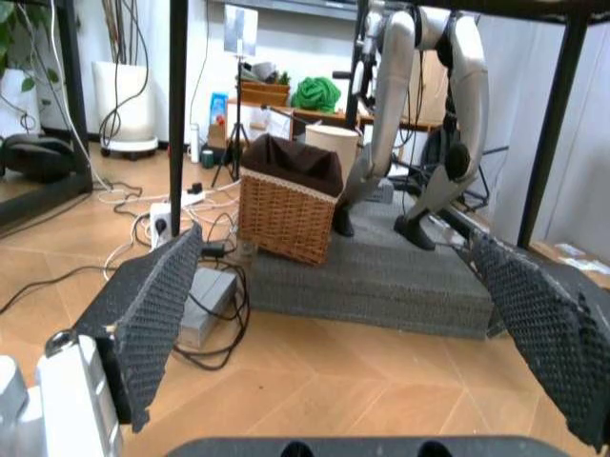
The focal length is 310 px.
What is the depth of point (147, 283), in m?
0.081
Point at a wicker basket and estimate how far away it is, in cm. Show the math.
Location: (284, 214)
Endpoints: (239, 204), (329, 232)
Apparent size = √((329 - 239)² + (232 - 204)²) = 94 px
Actual size ≈ 28.8 cm
Depth = focal length × actual size / apparent size = 310 × 28.8 / 94 = 95.0 cm
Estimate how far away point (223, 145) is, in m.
2.366
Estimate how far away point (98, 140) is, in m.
2.578
